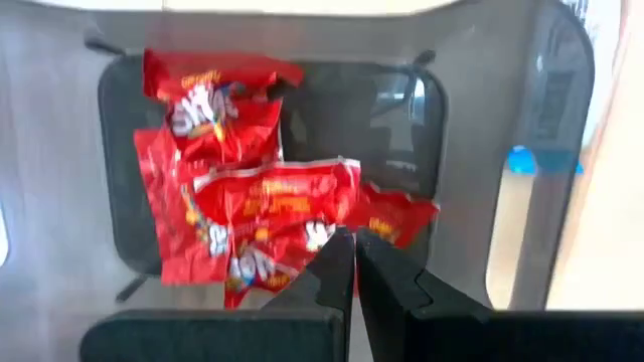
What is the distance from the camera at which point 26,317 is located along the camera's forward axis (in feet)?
0.661

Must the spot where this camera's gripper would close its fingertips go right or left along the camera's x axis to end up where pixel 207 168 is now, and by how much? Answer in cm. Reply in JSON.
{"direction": "left", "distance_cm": 6.3}

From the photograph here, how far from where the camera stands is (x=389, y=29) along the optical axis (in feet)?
0.503

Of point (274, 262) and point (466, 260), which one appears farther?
point (466, 260)

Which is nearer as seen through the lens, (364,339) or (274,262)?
(274,262)

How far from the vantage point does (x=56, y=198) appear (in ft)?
0.596

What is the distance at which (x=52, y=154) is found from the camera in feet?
0.579

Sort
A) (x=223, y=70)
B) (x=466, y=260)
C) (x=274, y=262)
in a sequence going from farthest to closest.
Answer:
(x=466, y=260)
(x=274, y=262)
(x=223, y=70)

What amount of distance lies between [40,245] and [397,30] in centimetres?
23.2

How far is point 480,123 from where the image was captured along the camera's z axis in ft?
0.527

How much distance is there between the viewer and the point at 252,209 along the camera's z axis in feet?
0.506

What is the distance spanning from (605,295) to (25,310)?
34.2cm

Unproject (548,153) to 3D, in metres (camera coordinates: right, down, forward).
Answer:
(0.105, -0.014, 0.151)

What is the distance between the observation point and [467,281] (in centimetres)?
18.0

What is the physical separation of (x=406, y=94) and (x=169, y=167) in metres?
0.119

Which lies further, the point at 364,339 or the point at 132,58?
the point at 364,339

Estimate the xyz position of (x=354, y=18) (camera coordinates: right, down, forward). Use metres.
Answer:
(0.014, -0.078, 0.153)

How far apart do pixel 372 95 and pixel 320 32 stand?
0.127 ft

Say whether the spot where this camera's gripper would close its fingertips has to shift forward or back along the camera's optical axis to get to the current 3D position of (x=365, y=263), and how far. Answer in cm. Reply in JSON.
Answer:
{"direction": "back", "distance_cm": 2.3}

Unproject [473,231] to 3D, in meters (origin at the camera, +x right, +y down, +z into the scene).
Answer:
(0.080, 0.026, 0.174)

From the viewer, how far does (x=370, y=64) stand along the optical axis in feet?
0.515

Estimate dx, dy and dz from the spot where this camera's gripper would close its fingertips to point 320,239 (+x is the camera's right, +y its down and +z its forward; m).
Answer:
(-0.012, 0.007, 0.044)

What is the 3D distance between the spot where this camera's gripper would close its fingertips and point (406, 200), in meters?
0.061

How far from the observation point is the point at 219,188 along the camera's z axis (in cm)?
14.9

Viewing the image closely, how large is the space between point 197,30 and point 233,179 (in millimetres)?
76

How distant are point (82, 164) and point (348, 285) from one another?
0.178 meters

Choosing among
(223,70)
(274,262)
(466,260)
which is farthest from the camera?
(466,260)
